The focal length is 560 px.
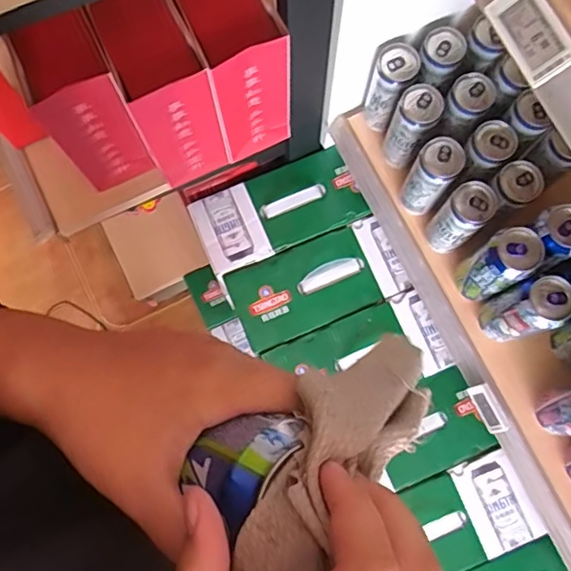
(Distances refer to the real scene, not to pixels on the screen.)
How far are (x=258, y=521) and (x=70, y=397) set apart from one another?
0.342 feet

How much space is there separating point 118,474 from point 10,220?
1529 millimetres

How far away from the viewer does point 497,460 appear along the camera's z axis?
0.873 m

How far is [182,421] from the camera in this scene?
25.5 cm

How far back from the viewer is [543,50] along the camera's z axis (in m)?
0.392

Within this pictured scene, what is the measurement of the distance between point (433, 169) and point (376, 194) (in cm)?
18.4

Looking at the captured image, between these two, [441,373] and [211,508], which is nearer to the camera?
[211,508]

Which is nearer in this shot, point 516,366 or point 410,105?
point 410,105

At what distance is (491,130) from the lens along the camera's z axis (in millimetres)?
726

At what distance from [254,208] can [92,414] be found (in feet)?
2.424

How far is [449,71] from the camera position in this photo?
0.768 metres

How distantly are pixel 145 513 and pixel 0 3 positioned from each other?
39.5 cm

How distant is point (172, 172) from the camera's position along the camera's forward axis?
82.3 centimetres

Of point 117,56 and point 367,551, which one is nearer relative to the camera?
point 367,551

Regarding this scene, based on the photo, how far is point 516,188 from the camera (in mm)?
705

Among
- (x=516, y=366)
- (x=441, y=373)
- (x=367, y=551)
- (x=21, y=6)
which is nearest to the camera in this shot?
(x=367, y=551)

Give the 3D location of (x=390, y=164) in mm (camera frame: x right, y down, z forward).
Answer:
(159, -183, 853)

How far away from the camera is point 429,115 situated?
729mm

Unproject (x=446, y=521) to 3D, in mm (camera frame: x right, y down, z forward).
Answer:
(245, 359, 859)

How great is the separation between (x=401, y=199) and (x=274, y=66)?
28.2 centimetres

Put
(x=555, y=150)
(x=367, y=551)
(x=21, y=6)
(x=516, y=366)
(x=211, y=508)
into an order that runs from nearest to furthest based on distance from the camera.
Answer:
(x=367, y=551) < (x=211, y=508) < (x=21, y=6) < (x=555, y=150) < (x=516, y=366)

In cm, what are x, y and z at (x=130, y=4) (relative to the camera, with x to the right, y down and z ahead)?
(-20.2, -36.6, 73.4)

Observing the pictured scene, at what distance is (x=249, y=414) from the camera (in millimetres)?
260
